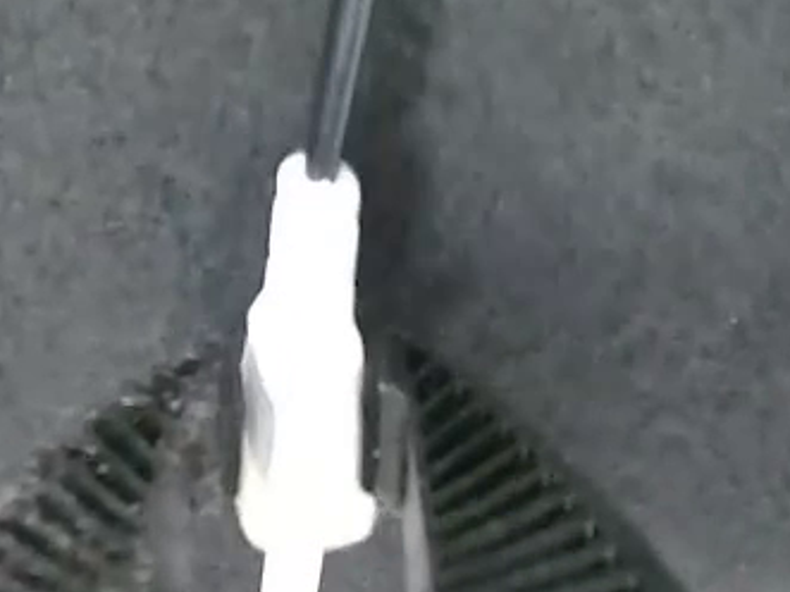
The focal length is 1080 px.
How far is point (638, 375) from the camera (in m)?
0.12
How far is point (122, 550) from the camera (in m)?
0.10
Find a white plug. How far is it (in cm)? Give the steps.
Pixel: (301, 500)
Edge pixels: (242, 380), (361, 380)
Span in the image = 361 - 242 = 119 px
Real span ~ 1.3 cm
Distance = focal length * real span / span in the image = 1080 * 1.3 / 119 = 11.8 cm
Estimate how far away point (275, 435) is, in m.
0.12
